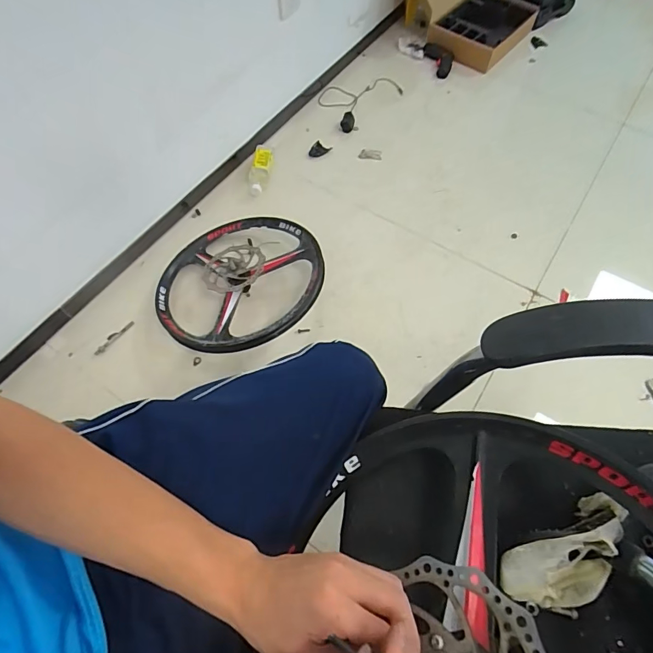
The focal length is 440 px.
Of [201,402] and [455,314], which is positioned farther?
[455,314]

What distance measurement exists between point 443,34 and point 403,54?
18.2cm

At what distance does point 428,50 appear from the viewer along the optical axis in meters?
1.535

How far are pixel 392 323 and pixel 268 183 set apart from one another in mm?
571

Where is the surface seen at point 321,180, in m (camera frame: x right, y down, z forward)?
(-0.014, -0.451, 1.353)

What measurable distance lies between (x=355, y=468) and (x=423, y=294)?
28.59 inches

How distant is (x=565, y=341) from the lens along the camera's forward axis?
33.8 cm

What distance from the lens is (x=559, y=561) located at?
36.7 cm

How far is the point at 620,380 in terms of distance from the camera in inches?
40.46

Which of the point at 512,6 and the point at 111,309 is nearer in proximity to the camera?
the point at 111,309

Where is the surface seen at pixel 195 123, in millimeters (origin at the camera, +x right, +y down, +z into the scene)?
(-460, -709, 1534)

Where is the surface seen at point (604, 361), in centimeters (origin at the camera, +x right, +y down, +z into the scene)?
(66.2, 8.4, 104.3)

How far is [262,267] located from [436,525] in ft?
2.420

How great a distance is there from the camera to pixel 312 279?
1.022 m

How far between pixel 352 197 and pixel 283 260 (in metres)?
0.373

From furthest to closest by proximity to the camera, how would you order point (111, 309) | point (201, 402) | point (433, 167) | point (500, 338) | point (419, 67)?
point (419, 67), point (433, 167), point (111, 309), point (201, 402), point (500, 338)

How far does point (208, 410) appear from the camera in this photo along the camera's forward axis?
17.37 inches

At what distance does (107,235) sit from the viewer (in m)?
1.024

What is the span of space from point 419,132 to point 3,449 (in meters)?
1.438

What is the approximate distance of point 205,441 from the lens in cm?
41.6

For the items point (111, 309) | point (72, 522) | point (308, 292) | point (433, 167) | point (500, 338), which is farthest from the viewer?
point (433, 167)

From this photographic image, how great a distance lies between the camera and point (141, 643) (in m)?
0.350

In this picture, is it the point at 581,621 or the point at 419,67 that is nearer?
the point at 581,621
